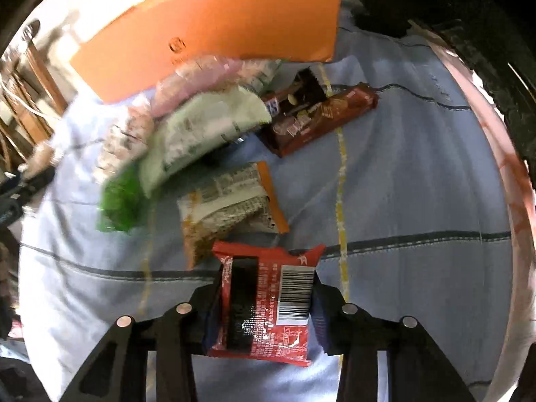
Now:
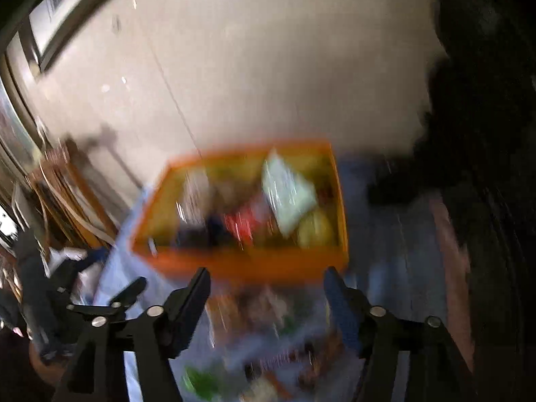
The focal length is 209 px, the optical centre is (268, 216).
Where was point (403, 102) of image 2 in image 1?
out of view
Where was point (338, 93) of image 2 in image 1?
out of view
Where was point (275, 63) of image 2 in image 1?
out of view
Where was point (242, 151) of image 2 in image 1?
out of view
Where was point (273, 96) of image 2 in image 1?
out of view
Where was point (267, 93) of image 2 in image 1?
out of view
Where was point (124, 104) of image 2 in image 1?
out of view
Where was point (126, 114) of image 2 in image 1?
out of view
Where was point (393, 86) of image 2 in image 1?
out of view
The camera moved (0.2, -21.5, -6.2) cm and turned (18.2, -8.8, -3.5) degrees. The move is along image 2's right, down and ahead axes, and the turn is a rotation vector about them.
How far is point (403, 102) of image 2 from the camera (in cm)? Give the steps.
In image 1: out of view, so can't triangulate
Estimated depth: about 27.2 cm
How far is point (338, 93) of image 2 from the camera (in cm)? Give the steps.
In image 1: out of view, so can't triangulate
Estimated depth: about 29.7 cm
